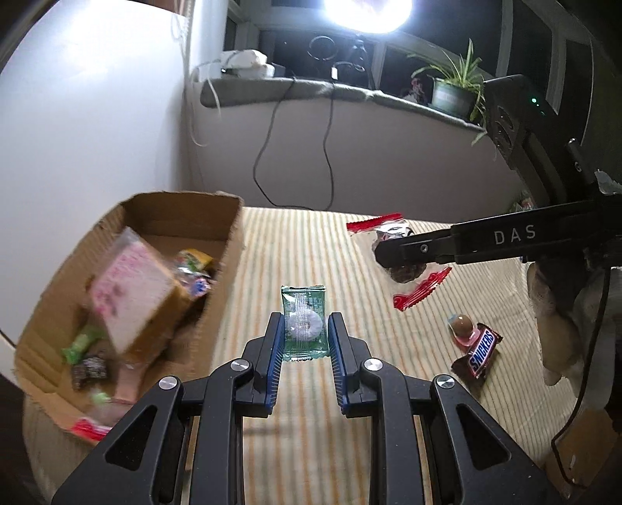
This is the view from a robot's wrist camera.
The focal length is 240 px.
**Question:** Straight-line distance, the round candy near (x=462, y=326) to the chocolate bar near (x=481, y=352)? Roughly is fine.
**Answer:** 4 cm

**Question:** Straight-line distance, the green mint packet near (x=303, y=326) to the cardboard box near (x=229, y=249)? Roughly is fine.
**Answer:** 10 cm

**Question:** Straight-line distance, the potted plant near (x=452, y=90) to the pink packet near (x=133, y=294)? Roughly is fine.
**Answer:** 85 cm

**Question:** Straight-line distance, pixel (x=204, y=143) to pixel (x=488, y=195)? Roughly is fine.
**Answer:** 94 cm

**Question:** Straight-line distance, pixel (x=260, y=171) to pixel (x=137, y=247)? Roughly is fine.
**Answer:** 47 cm

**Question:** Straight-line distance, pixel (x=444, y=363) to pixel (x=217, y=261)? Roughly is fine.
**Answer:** 26 cm

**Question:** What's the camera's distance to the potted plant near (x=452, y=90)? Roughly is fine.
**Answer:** 48 cm

